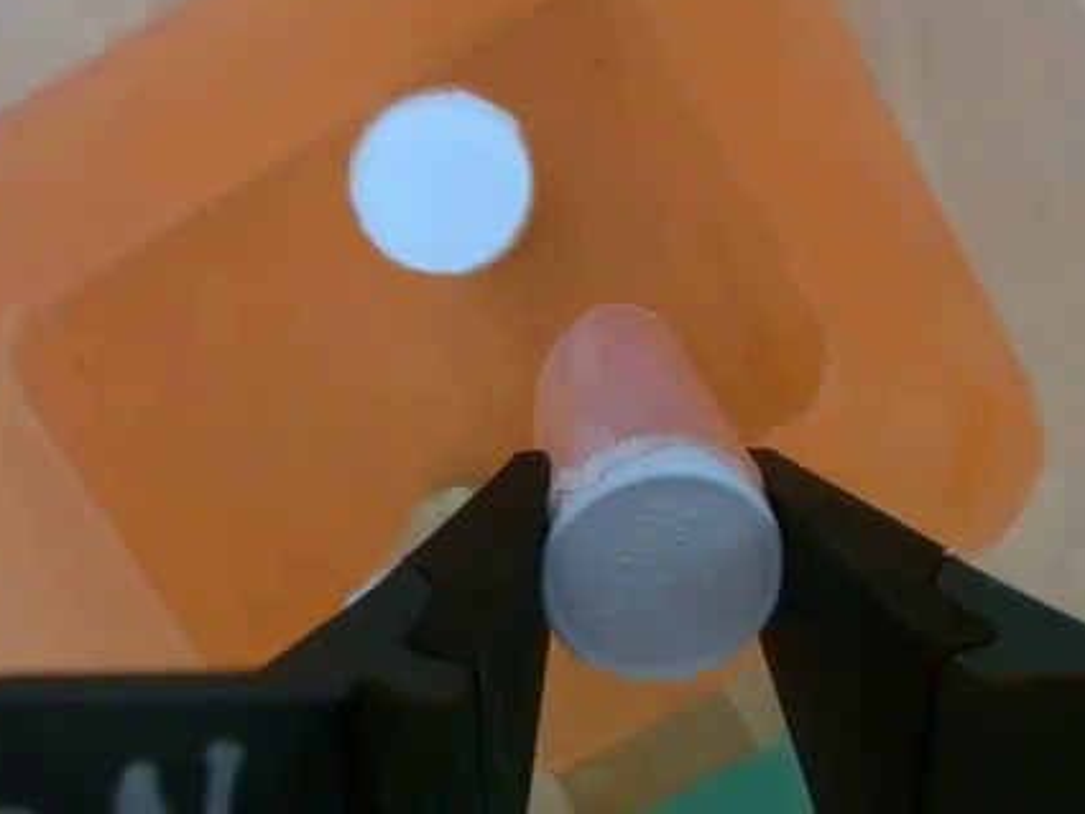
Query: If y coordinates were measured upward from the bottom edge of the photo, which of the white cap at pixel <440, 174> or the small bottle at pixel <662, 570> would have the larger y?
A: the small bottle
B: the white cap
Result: B
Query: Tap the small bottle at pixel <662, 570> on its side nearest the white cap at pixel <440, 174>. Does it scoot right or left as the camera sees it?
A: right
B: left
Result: A
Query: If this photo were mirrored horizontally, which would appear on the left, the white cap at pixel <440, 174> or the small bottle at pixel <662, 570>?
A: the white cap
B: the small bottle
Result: B
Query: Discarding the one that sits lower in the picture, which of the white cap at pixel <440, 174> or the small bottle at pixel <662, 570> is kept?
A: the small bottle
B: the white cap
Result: B
